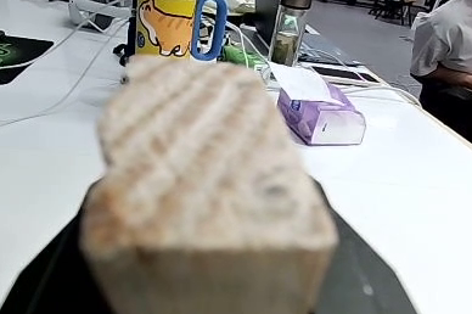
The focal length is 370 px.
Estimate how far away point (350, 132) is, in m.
0.553
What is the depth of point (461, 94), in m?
1.313
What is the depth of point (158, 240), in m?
0.053
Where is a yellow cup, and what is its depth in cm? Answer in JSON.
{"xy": [172, 4], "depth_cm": 47.6}
